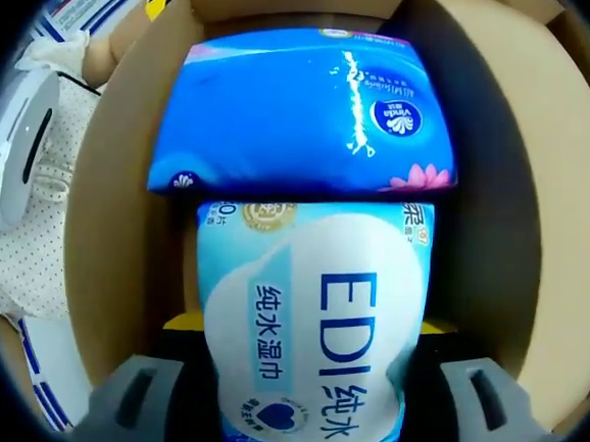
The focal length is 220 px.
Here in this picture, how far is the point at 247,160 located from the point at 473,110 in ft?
0.314

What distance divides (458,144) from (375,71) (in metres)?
0.050

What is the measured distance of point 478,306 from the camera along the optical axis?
0.195 feet

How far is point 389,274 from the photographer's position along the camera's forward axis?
65 mm

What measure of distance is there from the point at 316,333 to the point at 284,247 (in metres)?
0.030

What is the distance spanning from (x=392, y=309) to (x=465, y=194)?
0.059 m

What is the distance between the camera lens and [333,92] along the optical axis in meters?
0.074

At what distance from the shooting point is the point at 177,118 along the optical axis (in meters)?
0.074

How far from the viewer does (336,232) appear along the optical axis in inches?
2.65

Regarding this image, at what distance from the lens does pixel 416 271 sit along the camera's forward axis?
65mm

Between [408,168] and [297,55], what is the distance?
0.232 feet

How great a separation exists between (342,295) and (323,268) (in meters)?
0.011

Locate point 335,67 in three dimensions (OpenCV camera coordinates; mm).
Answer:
(17, -67, 76)

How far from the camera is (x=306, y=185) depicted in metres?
0.073

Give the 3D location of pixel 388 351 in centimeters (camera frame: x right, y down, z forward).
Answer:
(3.2, 4.6, 6.1)

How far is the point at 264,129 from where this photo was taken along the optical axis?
0.237ft

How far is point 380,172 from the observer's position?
0.070 meters

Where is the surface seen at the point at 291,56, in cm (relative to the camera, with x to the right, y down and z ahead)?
(-0.2, -7.5, 7.8)
